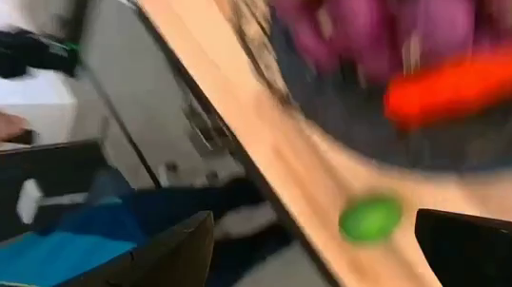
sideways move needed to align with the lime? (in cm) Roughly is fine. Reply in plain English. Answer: Close to 7 centimetres to the right.
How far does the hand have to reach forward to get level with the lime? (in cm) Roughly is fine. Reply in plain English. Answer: 17 centimetres along the approach axis.
